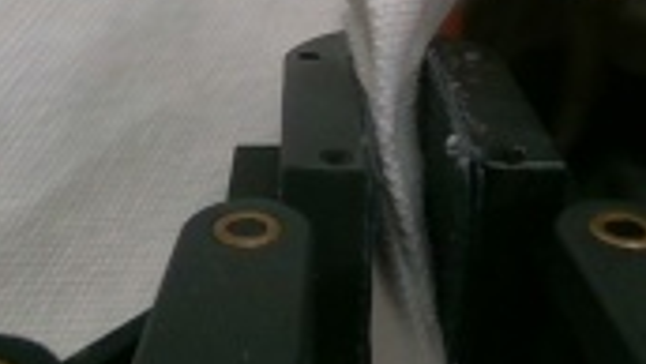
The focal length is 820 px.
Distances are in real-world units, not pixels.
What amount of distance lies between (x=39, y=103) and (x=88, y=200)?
2.2 cm

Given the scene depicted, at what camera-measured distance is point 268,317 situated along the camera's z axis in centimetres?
6.5

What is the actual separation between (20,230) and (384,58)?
0.303 ft

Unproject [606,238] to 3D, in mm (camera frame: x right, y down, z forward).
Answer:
(25, 5, 75)

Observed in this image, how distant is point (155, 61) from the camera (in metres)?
0.17

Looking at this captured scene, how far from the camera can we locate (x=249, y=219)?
3.00 inches

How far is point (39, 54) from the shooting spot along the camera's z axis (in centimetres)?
16.3

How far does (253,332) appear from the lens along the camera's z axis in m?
0.06

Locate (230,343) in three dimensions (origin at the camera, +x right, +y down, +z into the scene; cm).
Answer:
(-0.7, 1.2, 6.3)

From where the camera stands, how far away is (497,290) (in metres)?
0.08

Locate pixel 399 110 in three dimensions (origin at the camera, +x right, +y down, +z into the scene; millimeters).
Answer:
(9, -9, 97)

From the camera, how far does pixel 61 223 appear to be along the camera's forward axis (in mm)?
162

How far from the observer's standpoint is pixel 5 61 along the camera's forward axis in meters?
0.16

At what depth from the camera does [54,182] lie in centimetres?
16.2
